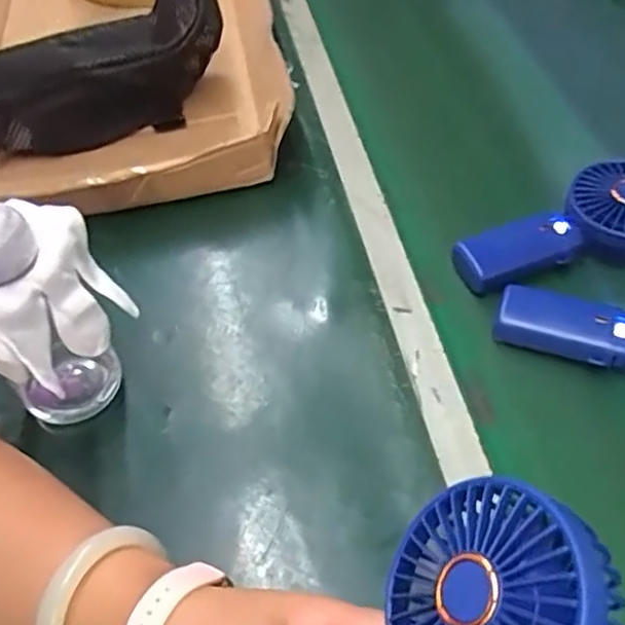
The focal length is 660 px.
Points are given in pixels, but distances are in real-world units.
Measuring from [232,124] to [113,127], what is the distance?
0.107 m

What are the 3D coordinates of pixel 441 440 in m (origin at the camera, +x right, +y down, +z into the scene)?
(0.084, 0.083, 0.423)

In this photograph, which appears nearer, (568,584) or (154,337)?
(568,584)

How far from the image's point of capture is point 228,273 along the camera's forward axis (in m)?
0.517

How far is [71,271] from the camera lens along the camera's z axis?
1.174 feet

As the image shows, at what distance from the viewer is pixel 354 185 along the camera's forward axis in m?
0.579

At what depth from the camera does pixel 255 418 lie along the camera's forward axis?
0.432 meters

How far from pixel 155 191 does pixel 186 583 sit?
33.4 centimetres

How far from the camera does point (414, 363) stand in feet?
1.493

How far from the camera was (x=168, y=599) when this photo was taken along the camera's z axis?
294 millimetres

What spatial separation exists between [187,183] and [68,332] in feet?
0.697

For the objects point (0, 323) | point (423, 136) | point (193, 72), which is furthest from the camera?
point (423, 136)

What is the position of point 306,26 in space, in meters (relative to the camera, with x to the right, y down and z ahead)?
(-0.006, -0.316, 0.738)

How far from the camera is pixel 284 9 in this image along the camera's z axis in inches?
30.11

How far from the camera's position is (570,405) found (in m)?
0.444

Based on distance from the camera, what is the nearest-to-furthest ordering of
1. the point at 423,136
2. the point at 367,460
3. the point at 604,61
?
1. the point at 367,460
2. the point at 423,136
3. the point at 604,61

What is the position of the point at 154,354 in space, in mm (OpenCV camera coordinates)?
(-109, 29, 460)

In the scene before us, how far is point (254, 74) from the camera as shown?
64.0 centimetres

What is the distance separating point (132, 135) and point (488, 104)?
1.211 ft

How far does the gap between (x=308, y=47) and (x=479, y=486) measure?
0.577 metres

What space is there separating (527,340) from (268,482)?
0.203 meters

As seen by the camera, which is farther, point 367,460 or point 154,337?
point 154,337
